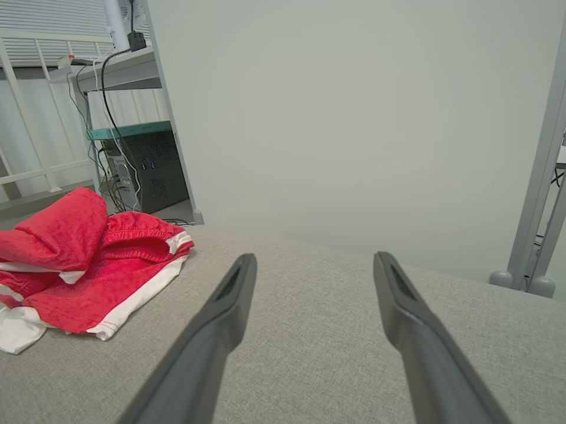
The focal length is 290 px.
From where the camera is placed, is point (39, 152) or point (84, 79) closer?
point (84, 79)

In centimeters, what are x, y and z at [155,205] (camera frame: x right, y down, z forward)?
(-81.1, -3.5, 195.2)

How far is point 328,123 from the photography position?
2.223 feet

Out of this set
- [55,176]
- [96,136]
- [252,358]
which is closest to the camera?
[252,358]

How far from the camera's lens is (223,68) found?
2.661 ft

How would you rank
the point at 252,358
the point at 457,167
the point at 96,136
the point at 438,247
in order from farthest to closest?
the point at 96,136, the point at 438,247, the point at 457,167, the point at 252,358

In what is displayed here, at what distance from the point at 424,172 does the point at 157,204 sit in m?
1.76

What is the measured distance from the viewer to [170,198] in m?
2.06

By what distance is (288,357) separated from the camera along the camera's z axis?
23.9 centimetres

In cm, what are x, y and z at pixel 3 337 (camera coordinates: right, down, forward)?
(-30.0, 13.4, 31.6)

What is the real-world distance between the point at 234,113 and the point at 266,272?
1.931 feet

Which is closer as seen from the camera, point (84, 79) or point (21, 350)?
point (21, 350)

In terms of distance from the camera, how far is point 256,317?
29.4cm

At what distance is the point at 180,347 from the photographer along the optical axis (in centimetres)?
6.8

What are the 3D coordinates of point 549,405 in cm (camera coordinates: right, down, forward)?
(18.3, 13.3, 16.8)

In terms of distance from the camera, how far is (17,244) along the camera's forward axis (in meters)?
0.32

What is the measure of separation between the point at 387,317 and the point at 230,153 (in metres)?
0.87

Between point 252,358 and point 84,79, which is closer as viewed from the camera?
point 252,358

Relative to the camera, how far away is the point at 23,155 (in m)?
2.11

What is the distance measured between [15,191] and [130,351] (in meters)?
2.54

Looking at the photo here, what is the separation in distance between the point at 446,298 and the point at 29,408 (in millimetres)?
396

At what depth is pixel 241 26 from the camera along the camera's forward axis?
0.73 meters

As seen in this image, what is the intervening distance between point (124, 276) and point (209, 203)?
2.300 feet
